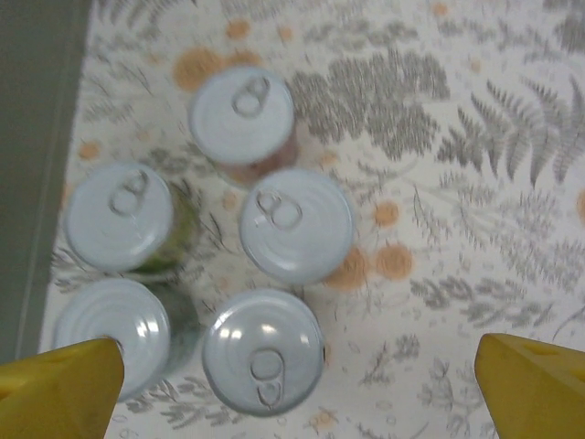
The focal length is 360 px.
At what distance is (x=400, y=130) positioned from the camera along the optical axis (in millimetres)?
307

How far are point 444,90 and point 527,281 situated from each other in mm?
174

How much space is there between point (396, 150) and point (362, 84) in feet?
0.23

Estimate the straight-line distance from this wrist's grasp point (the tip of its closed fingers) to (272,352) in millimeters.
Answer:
129

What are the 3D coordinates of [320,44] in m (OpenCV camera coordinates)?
(0.023, -0.161, 0.328)

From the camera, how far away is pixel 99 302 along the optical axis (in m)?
0.22

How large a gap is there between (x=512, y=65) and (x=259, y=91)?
23.4cm

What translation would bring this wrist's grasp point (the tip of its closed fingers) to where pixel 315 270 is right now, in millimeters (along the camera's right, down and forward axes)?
(12, -4, 129)

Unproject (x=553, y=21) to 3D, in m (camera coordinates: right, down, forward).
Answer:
(0.237, -0.181, 0.324)

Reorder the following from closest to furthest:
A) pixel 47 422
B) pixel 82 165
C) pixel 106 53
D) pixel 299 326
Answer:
pixel 47 422 → pixel 299 326 → pixel 82 165 → pixel 106 53

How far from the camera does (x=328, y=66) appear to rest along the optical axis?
323mm

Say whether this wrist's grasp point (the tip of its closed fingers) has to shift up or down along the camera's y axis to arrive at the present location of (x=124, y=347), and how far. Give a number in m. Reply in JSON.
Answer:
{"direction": "down", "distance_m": 0.043}

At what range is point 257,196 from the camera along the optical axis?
0.772 ft

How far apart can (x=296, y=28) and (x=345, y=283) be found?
0.24 m

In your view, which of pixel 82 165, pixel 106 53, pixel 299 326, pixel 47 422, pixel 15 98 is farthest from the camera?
pixel 106 53

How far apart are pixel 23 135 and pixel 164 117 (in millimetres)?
106

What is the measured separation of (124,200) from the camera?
0.24m

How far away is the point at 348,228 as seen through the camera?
228mm

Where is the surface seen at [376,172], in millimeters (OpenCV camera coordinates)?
(68, -39, 299)

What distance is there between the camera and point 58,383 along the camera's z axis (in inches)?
2.73

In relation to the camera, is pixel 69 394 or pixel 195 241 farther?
pixel 195 241

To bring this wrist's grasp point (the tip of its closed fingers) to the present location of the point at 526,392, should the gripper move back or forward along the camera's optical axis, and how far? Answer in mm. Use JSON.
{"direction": "back", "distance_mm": 18}

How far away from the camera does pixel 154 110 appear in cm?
31.9

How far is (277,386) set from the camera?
210mm

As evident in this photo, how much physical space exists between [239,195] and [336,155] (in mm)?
89

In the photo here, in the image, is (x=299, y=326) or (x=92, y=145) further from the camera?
(x=92, y=145)

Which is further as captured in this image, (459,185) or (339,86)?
(339,86)
